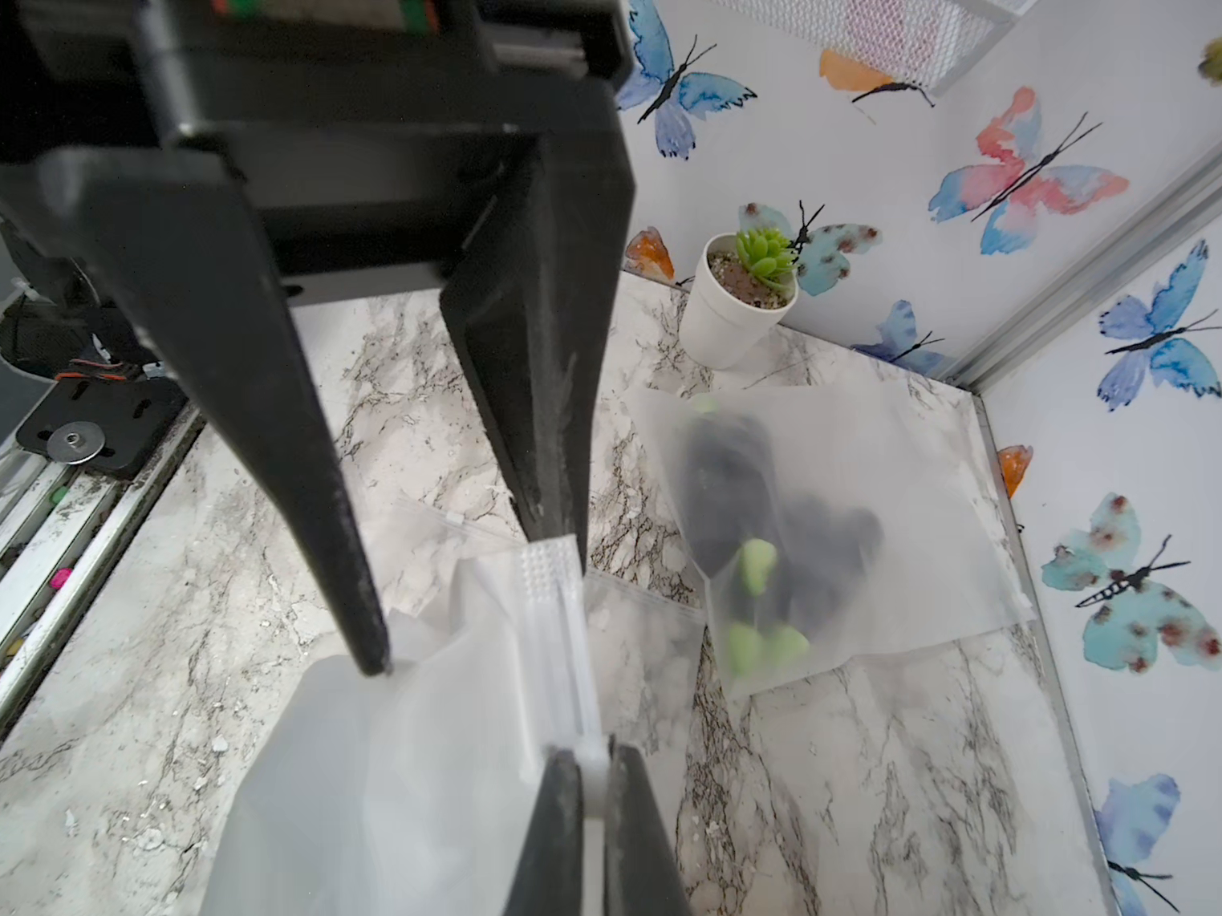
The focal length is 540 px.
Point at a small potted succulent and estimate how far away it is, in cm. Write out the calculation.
Pixel: (744, 295)
Opposite edges: (694, 282), (787, 311)
Size in the image = sqrt((787 - 694)^2 + (311 - 282)^2) = 97 px
Actual size: about 8.8 cm
Depth = focal length * actual size / size in the image = 540 * 8.8 / 97 = 49.0 cm
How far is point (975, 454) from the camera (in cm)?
56.4
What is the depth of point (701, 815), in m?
0.345
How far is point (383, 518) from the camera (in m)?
0.384
